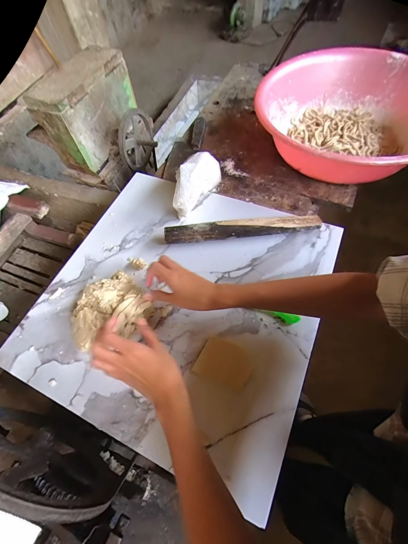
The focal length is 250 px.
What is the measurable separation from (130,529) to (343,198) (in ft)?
2.62

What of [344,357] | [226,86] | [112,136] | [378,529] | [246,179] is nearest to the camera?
[378,529]

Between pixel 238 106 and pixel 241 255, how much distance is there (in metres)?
0.53

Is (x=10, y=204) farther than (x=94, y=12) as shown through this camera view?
No

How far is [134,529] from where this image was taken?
491 millimetres

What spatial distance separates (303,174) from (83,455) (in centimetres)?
71.4

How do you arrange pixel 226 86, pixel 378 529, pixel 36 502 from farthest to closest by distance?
pixel 226 86, pixel 378 529, pixel 36 502

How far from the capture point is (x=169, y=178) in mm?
623

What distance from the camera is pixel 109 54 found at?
82.3 cm

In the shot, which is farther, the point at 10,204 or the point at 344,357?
the point at 344,357

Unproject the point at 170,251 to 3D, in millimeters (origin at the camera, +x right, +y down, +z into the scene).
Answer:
(-68, -42, 519)

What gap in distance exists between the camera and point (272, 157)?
629 millimetres

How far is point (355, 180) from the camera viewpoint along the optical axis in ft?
1.76

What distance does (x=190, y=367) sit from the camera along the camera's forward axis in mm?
410

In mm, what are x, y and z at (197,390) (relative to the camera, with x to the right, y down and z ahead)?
(-10, 183, 391)

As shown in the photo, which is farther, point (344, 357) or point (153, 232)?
point (344, 357)

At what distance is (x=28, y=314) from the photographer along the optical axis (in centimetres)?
48.2

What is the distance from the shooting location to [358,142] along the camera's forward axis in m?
0.60

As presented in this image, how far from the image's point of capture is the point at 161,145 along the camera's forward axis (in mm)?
1848

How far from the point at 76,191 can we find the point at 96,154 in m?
0.16

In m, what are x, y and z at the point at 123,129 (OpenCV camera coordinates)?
(-0.266, -0.467, 0.835)

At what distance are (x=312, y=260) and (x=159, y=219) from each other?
1.084 feet
